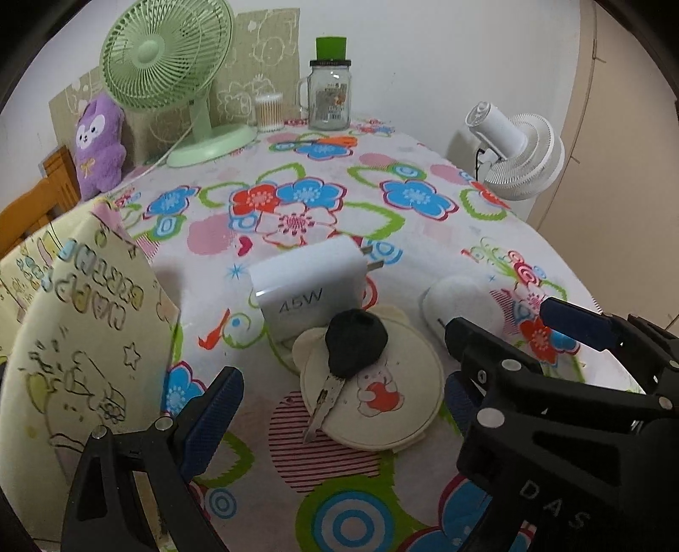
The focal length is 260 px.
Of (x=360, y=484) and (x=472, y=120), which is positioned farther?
(x=472, y=120)

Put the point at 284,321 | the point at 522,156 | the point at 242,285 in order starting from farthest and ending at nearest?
the point at 522,156, the point at 242,285, the point at 284,321

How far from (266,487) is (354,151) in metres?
0.379

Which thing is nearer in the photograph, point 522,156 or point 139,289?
point 139,289

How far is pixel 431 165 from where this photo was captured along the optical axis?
311 millimetres

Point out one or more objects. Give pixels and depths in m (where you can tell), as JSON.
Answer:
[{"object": "black-headed key", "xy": [353, 349], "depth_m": 0.126}, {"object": "yellow cartoon-print fabric box", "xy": [81, 330]}]

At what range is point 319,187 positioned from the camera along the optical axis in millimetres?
253

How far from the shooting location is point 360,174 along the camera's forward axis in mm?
276

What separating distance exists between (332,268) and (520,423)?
9.8 cm

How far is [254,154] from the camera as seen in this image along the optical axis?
1.067 ft

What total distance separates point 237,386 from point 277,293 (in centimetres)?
4.6

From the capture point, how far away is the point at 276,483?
96 millimetres

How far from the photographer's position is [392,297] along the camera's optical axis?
16.5cm

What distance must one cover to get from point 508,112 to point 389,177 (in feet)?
2.436

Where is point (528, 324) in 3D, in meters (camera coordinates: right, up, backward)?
(0.134, -0.020, -0.152)

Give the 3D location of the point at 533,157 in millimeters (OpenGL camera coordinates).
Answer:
(462, 336, -436)

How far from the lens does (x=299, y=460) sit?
0.105 metres

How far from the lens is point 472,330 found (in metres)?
0.094
